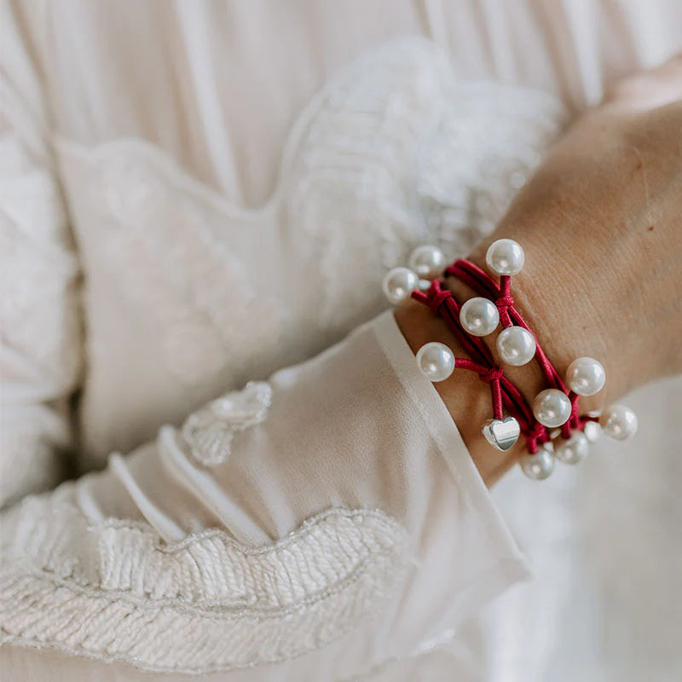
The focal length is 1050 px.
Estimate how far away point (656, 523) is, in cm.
40.9
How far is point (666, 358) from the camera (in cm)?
32.1
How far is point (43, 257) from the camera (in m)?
0.341
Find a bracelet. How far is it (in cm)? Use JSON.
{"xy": [514, 349], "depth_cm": 28.1}
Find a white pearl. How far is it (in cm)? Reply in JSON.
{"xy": [516, 346], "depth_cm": 28.0}
